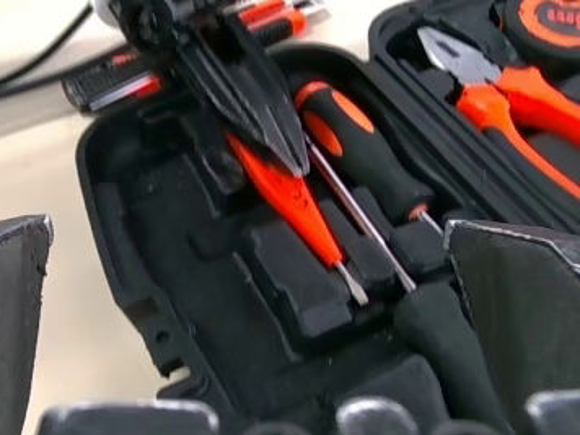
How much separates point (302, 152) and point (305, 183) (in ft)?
0.041

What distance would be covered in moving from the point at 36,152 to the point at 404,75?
0.181 meters

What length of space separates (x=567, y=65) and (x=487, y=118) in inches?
2.26

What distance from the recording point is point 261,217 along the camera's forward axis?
27.3cm

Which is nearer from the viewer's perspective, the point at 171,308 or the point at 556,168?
the point at 171,308

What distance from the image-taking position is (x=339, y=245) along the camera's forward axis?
0.817 feet

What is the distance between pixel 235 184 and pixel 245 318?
0.058 metres

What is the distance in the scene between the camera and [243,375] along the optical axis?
227 mm

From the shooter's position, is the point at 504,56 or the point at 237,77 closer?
the point at 237,77

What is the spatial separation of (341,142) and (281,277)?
0.072 metres

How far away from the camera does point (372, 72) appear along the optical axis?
300 millimetres

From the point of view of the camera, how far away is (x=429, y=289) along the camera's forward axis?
230mm

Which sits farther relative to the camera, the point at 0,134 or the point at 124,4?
the point at 0,134

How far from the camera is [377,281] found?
23.5cm

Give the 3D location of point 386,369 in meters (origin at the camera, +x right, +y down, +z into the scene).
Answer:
(0.032, 0.050, 0.220)

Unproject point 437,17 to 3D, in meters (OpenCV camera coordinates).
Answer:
(0.072, -0.100, 0.333)

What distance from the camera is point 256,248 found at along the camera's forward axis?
0.245 metres

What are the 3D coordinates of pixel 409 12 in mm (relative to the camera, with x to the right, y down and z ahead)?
(59, -103, 334)

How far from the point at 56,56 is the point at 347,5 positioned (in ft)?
0.564

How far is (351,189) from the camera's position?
10.51 inches

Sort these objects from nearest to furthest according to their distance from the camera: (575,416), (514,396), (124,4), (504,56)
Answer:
(575,416), (514,396), (124,4), (504,56)

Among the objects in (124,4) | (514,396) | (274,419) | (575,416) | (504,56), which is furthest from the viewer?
(504,56)

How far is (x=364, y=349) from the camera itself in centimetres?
23.3
